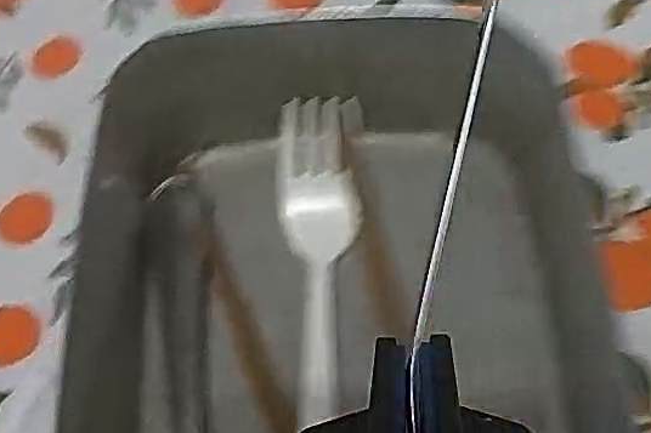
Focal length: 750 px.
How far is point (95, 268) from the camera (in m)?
0.17
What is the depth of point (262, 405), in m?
0.19
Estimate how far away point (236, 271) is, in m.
0.22
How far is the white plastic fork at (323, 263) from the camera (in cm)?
22.3
